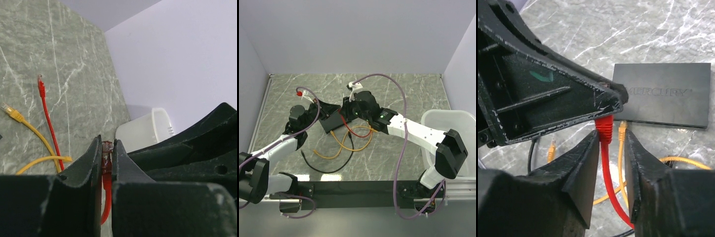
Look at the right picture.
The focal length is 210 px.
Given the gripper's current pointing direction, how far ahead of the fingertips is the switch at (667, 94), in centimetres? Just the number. 14.6
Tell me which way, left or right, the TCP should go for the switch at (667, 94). right
